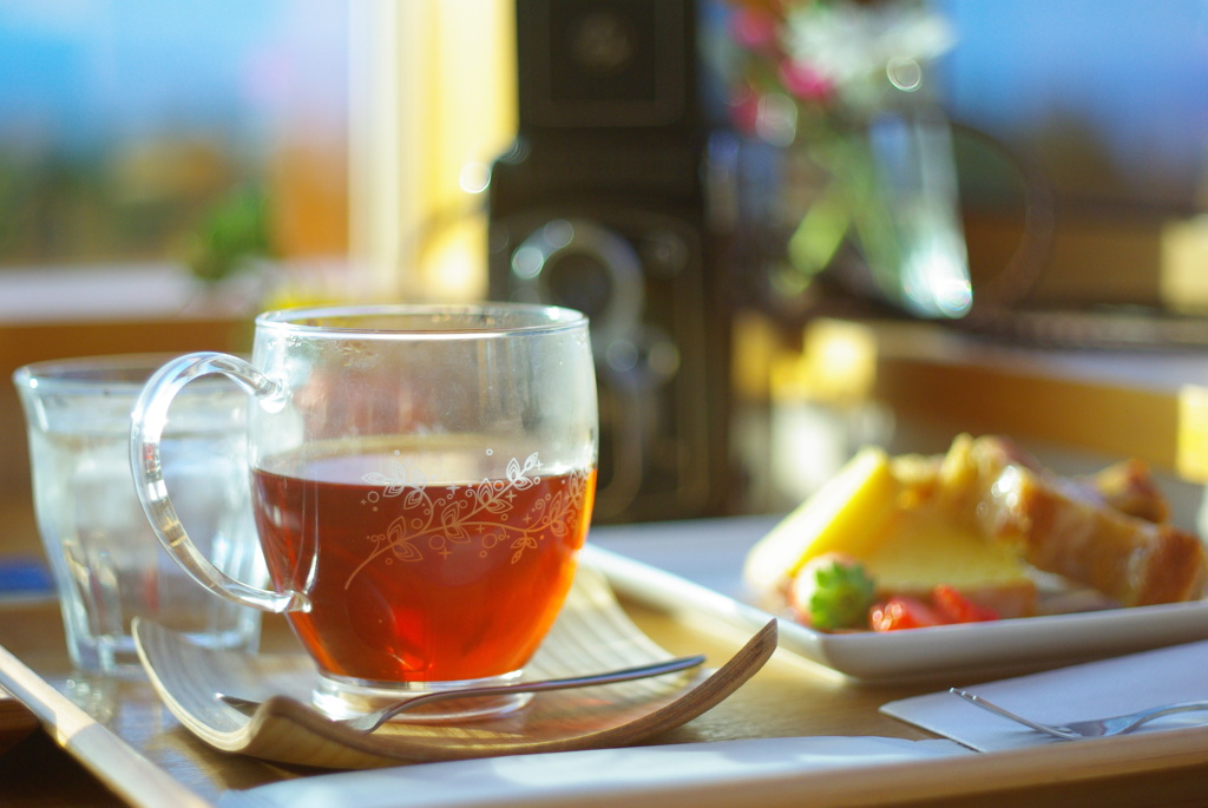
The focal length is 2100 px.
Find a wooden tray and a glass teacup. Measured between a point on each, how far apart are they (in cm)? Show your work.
Wooden tray: at (468, 740), depth ≈ 50.1 cm
Glass teacup: at (406, 490), depth ≈ 52.0 cm
Offset across the image ≈ 6.1 cm
Depth offset = 52.0 - 50.1 = 1.9 cm
Total distance = √(offset across the image² + depth offset²) = √(6.1² + 1.9²) = 6.4 cm
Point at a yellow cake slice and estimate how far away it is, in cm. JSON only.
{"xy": [894, 537], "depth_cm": 64.1}
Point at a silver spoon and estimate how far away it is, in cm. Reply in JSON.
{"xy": [493, 690], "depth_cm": 51.1}
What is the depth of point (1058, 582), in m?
0.647
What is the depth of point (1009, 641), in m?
0.558
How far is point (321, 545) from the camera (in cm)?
52.7
